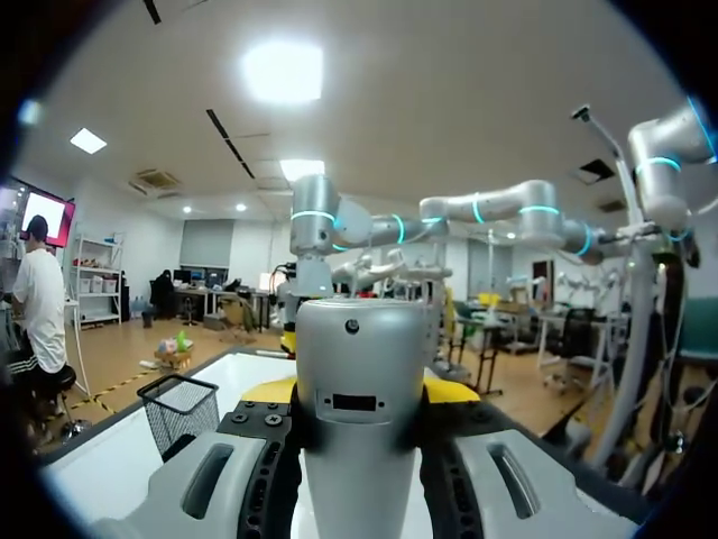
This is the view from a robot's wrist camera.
Input: Range to the spot at 337,113 in feet? A rough figure will do.
Output: 6
Input: Which sits in front relative to the camera, the spot at 414,142 or the spot at 270,250?
Output: spot at 414,142
Input: Could you figure out which of the spot at 544,411 and the spot at 214,151 is farther away?
Output: spot at 214,151
Input: Which is closer: the spot at 369,468, the spot at 259,311?
Output: spot at 369,468
